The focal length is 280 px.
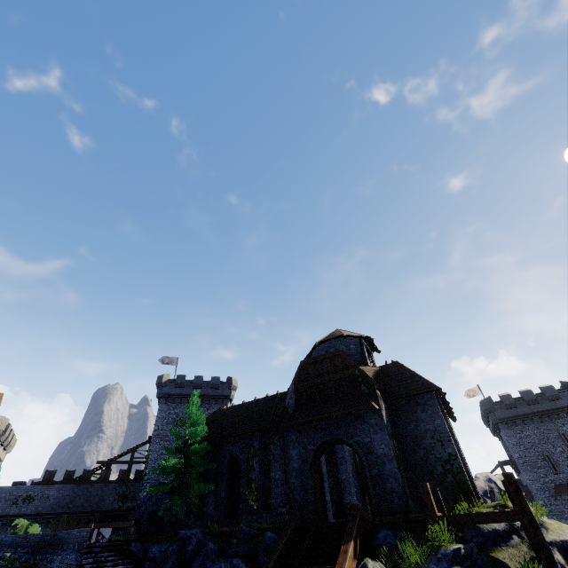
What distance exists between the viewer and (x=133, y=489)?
35.3 metres

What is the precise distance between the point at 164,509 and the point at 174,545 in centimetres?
621

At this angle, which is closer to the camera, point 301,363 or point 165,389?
point 301,363

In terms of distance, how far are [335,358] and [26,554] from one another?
65.1 ft

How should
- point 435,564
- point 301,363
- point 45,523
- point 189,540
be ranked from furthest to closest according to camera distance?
point 45,523 > point 301,363 > point 189,540 > point 435,564

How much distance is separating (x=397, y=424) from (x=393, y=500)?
4967 mm

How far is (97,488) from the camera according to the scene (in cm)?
3425

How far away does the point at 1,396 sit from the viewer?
2147 cm

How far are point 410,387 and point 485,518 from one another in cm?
876

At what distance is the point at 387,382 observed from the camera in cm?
1995

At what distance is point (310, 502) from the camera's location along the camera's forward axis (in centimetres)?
1513

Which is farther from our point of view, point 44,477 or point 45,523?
point 44,477

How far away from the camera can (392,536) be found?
11266 mm

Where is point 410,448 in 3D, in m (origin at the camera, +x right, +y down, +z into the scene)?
(7.53, 9.80, 16.91)

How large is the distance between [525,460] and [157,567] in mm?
44955

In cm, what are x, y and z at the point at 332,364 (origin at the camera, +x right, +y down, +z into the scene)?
(327, 542, 1917)

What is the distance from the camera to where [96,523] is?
1197 inches

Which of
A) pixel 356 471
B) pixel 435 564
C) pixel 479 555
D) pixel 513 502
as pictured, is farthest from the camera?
pixel 356 471

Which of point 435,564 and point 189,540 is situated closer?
point 435,564

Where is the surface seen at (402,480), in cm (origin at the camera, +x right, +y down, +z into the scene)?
(587, 974, 1408)

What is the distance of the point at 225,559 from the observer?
449 inches

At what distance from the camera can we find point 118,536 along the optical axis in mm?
32688

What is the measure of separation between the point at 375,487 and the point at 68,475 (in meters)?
39.5
